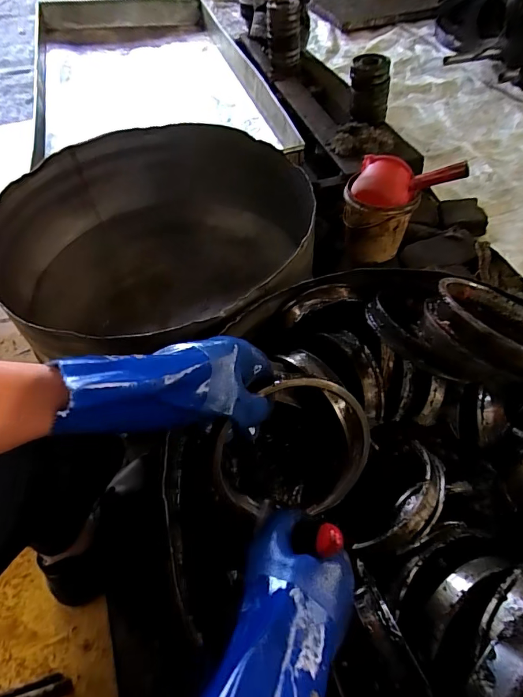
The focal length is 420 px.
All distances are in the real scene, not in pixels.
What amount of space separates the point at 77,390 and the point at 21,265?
0.741 metres

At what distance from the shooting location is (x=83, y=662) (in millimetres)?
666

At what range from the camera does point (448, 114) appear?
1.560 meters

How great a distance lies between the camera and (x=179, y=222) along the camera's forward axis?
1.038 metres

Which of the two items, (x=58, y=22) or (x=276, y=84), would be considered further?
(x=58, y=22)

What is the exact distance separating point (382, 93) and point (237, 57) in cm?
58.5

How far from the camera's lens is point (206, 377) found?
0.374 meters

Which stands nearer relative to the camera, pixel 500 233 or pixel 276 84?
pixel 500 233

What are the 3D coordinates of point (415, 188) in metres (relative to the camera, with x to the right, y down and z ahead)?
(0.346, -0.359, 0.945)

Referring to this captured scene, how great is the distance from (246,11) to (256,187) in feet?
4.129

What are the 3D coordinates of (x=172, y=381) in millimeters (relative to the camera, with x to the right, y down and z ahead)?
(-74, 27, 348)

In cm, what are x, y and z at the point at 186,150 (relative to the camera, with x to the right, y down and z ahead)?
(-16.9, -44.3, 94.2)

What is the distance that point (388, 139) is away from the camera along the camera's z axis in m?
1.218

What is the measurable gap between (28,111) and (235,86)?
965 mm

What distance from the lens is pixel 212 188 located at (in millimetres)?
991

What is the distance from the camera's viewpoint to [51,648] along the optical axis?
680mm

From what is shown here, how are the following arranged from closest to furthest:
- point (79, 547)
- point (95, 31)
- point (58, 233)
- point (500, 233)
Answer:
point (79, 547) → point (58, 233) → point (500, 233) → point (95, 31)

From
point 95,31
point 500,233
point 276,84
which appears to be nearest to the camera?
point 500,233

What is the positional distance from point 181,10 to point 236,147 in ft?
4.856

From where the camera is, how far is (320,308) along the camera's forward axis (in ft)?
1.934

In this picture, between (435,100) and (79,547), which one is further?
(435,100)

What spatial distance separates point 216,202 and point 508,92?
51.27 inches

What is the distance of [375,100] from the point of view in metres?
1.264
